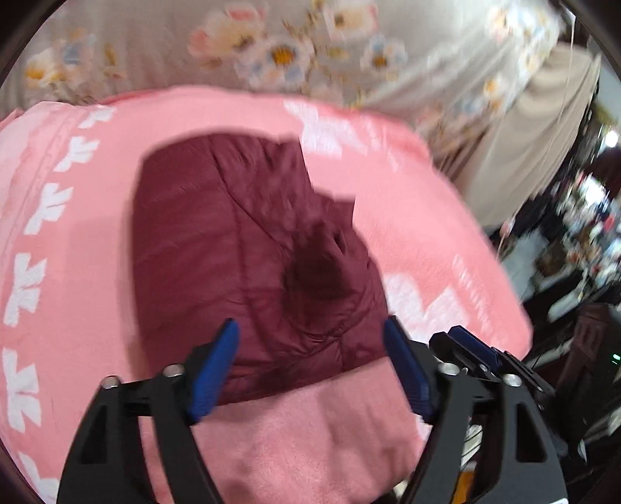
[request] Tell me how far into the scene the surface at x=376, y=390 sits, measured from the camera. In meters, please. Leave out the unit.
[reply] 0.249
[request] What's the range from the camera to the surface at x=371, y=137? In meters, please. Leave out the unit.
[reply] 0.695
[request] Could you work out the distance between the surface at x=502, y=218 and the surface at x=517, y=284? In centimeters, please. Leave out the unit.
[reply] 175.5
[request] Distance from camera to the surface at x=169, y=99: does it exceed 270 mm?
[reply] Yes
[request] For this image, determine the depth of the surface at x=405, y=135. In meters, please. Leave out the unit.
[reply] 0.760
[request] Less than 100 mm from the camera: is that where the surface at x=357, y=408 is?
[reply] No
